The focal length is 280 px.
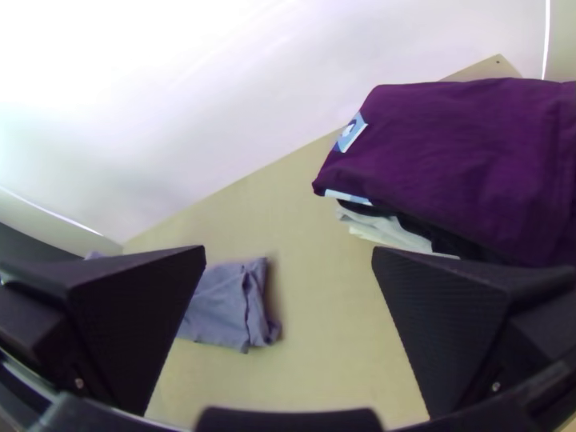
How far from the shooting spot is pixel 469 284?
5.2 cm

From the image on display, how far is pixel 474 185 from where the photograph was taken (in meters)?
0.208

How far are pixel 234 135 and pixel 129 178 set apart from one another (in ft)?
1.285

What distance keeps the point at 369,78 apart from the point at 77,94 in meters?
0.681

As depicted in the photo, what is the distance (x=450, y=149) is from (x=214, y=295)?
47.5 cm

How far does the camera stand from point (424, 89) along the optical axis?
28.0 cm

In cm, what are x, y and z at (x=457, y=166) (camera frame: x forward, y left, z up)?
(22.1, -16.0, 4.3)

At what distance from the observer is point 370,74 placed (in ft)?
1.716

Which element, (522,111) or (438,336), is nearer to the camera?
(438,336)

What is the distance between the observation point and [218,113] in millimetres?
586

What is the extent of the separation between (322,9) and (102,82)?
1.576 feet

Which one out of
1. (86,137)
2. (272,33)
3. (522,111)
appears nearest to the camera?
(522,111)

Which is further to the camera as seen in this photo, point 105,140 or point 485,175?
point 105,140

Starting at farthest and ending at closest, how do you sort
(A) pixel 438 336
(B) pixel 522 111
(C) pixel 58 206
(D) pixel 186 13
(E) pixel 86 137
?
(C) pixel 58 206, (E) pixel 86 137, (D) pixel 186 13, (B) pixel 522 111, (A) pixel 438 336

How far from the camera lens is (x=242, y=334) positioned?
0.432 metres

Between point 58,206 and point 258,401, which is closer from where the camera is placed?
point 258,401

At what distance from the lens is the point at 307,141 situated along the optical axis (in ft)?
2.291

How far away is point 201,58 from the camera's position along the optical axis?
1.479ft

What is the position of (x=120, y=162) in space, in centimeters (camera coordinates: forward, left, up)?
(68.3, 49.0, 14.4)

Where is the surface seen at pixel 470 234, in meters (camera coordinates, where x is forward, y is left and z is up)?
(0.205, -0.160, -0.021)

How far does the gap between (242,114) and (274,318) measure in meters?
0.443

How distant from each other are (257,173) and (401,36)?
1.409ft

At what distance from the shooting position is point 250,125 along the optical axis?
2.074 feet
